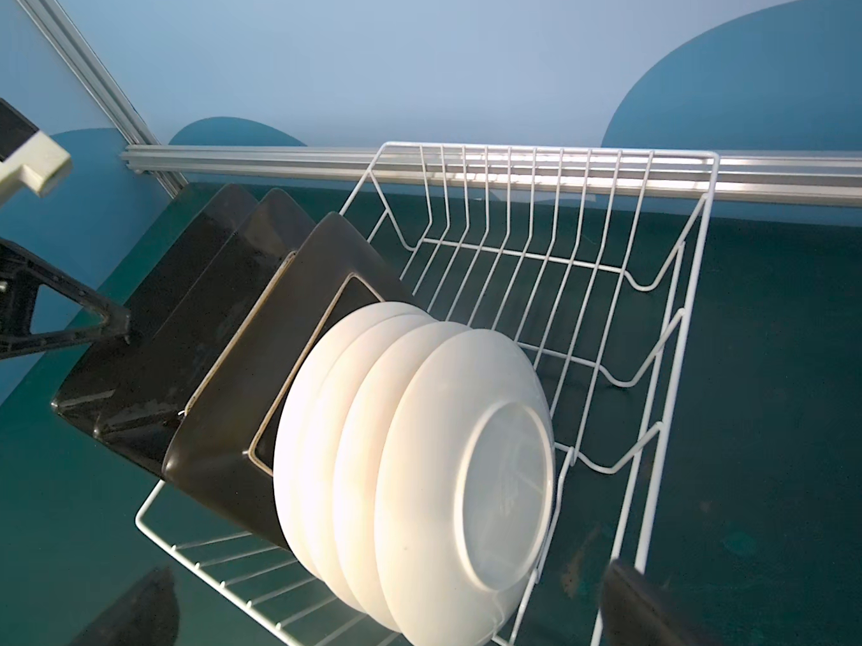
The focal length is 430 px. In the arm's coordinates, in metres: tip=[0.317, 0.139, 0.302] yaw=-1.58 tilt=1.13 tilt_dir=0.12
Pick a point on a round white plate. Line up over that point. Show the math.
Round white plate: pixel (467, 461)
Going straight down, the gripper lands at: (474, 644)
Offset right in the picture: about 0.015 m
Offset up in the picture: about 0.078 m
Picture right, in the arm's axes = (cos(yaw), sin(yaw)) = (cos(-1.58), sin(-1.58)) = (-0.009, -1.000)
Picture up, in the arm's axes = (-sin(yaw), cos(yaw)) = (1.000, -0.009)
Move = offset right * picture right + offset up * picture up = 0.015 * (-0.009, -1.000) + 0.078 * (1.000, -0.009) = (0.078, -0.016) m
Target = tip + move = (0.317, 0.139) + (0.078, -0.016) = (0.395, 0.123) m
Distance to move = sqrt(0.078^2 + (-0.016)^2) = 0.080 m
Lined up before the move (within 0.02 m)? 0.080 >= 0.02, so no
